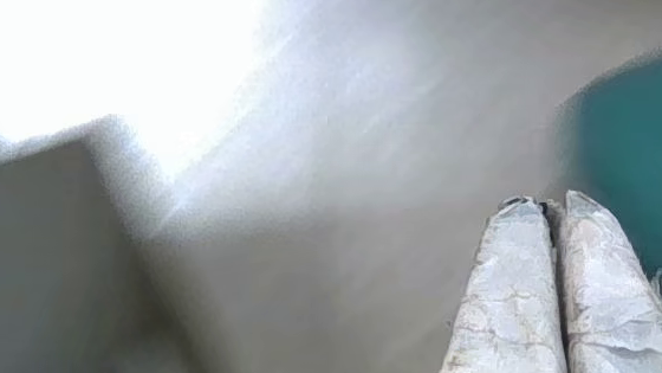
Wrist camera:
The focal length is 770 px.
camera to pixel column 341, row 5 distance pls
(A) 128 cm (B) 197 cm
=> B
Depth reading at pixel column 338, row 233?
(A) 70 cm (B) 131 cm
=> B
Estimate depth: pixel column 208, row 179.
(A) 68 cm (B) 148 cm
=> B
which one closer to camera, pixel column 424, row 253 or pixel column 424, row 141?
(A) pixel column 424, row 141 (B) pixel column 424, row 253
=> B
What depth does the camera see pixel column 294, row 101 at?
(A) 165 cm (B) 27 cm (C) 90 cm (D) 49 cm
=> A
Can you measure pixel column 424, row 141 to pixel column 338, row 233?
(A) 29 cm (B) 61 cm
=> A
